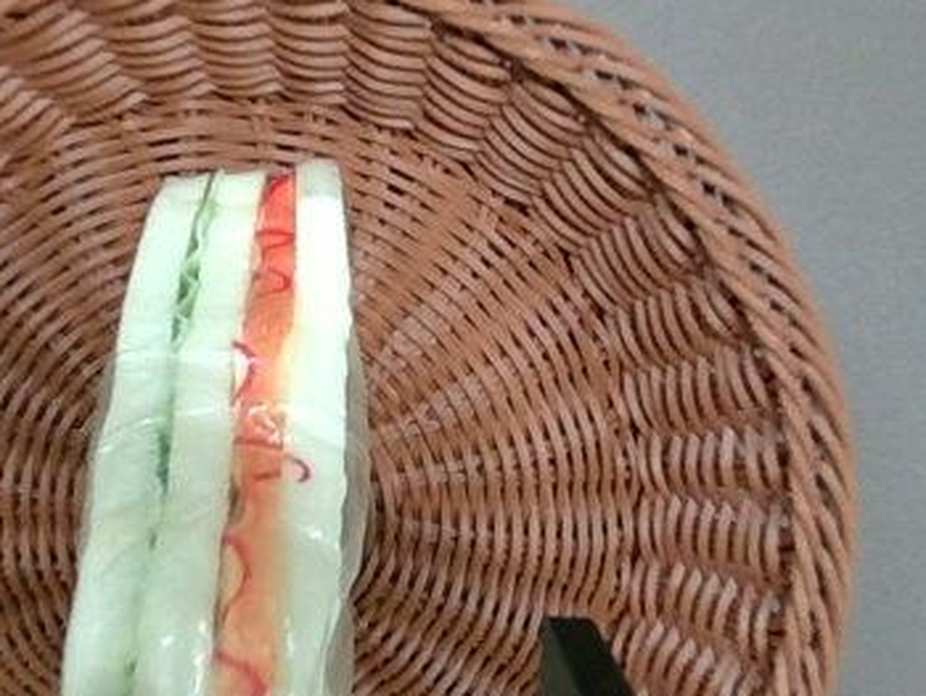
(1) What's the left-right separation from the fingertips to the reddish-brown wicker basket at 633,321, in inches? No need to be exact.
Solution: right 4
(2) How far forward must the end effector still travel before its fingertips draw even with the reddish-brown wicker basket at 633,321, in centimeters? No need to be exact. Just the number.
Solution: 11
